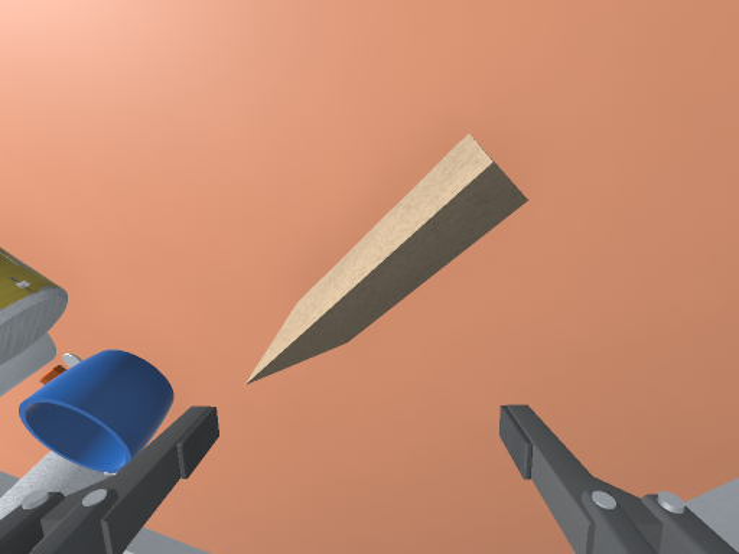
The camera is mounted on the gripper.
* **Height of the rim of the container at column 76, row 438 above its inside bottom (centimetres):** 5
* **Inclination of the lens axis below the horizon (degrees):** 59
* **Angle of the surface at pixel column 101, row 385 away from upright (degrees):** 3
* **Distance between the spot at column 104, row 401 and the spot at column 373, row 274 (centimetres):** 24
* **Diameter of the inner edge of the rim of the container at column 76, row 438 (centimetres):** 8
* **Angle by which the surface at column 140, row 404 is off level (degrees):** 86
